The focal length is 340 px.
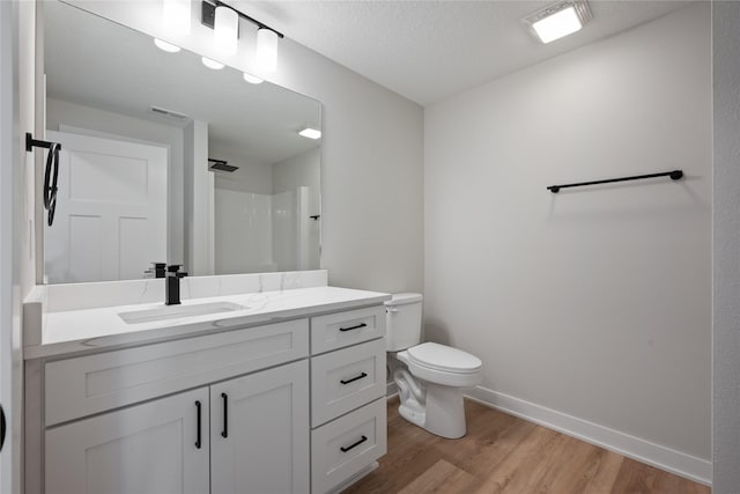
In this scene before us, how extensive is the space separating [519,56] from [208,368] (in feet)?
7.60

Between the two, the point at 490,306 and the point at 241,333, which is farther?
the point at 490,306

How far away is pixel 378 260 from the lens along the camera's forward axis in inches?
94.1

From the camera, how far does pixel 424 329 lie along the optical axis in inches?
109

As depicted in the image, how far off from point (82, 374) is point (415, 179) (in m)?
2.30

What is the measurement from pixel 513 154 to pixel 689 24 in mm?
966

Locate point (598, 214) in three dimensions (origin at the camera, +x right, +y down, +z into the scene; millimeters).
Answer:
(1289, -183, 1929)

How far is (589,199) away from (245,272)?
1.94 meters

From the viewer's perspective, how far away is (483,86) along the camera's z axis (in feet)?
7.92

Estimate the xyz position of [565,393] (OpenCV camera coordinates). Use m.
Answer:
(1.17, 0.88, 2.05)

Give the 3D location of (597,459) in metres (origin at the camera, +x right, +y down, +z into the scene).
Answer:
(1.18, 1.11, 1.78)

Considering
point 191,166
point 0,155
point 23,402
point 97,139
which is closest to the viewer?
point 0,155

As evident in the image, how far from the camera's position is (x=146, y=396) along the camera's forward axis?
94 cm

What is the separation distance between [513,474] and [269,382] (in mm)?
1303

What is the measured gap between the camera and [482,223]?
242 cm

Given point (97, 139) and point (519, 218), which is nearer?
point (97, 139)

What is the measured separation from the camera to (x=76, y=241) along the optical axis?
4.17 feet

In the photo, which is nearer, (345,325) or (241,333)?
(241,333)

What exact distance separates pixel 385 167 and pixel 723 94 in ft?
5.86

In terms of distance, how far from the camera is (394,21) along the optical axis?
5.77 ft

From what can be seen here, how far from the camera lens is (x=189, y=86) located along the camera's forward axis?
61.6 inches

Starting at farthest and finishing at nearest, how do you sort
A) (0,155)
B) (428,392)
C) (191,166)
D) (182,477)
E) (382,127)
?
(382,127), (428,392), (191,166), (182,477), (0,155)

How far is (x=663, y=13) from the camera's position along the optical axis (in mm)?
1697
